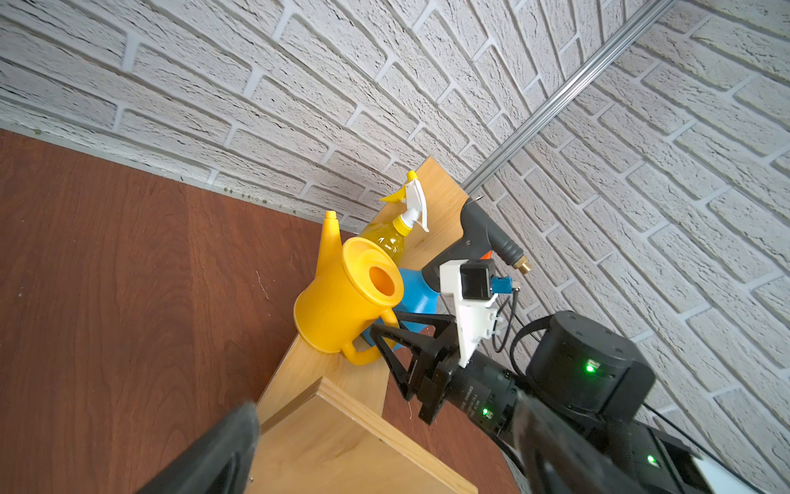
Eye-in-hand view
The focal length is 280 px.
how do i move the hand so it points straight at the shelf rack seen at (342, 449), left/right and up/down
[cm] Use a full sentence.
Answer: The lateral and vertical move bringing the gripper in line with the shelf rack seen at (342, 449) is 3.1cm to the left and 10.7cm down.
How far do I shift left or right to line up with the blue pressure sprayer seen at (416, 291), in cm? Use a full sentence.
Answer: The lateral offset of the blue pressure sprayer seen at (416, 291) from the gripper fingertips is 3.9cm to the right.
Compared with the jaws, is the yellow watering can seen at (346, 295) on the left or the right? Use a full sentence.
Answer: In this image, the yellow watering can seen at (346, 295) sits on the gripper's left.
The shelf rack seen at (342, 449) — how far ahead of the fingertips along the approach axis, in cm? Use a full sentence.
Answer: Ignoring sideways offset, the shelf rack seen at (342, 449) is ahead of the fingertips along the approach axis by 4.9cm.
The yellow watering can seen at (346, 295): still ahead of the fingertips after they advance 50cm in the direction they face?
Answer: no
Approach-axis distance from fingertips to the blue pressure sprayer seen at (416, 291), please. [cm] Use a full sentence.
Answer: Measured along the approach axis, the fingertips are short of the blue pressure sprayer seen at (416, 291) by 26.2cm.
